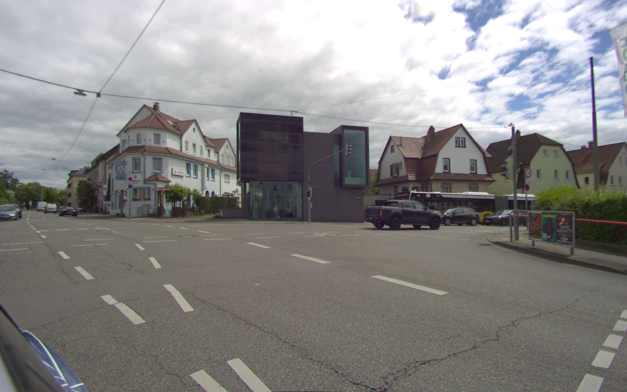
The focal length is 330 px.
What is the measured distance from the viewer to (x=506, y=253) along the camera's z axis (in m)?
10.3

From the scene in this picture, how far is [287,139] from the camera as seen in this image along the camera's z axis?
1236 inches

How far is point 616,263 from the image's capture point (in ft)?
25.5

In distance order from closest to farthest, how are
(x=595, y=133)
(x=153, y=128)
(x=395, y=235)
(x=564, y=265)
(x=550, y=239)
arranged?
(x=564, y=265) < (x=550, y=239) < (x=395, y=235) < (x=595, y=133) < (x=153, y=128)

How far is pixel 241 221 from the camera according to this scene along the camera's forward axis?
3169 centimetres

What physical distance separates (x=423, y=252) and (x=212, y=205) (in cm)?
3535

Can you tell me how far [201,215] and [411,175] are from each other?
25.3 m

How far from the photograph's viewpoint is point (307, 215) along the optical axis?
3215 centimetres

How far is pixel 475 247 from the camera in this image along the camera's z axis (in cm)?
1182

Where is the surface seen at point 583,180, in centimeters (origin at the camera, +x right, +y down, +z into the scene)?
(3989, -198, 4739)

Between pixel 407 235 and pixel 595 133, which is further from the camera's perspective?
pixel 595 133

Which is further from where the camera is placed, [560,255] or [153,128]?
[153,128]

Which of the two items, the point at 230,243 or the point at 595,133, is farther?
the point at 595,133

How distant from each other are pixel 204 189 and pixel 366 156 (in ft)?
79.5

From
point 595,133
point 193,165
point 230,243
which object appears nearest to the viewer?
point 230,243

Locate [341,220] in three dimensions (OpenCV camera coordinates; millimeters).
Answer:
(3358, 2551, 33227)

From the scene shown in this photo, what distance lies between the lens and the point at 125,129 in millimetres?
41615

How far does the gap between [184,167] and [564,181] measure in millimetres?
49297

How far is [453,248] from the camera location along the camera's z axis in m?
11.4

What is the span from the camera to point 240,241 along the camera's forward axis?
12.7 m

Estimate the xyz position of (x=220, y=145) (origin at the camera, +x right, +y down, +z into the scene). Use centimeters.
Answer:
(-1446, -788, 5345)

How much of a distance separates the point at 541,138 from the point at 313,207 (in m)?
33.1

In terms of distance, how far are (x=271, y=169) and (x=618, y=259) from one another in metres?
25.6
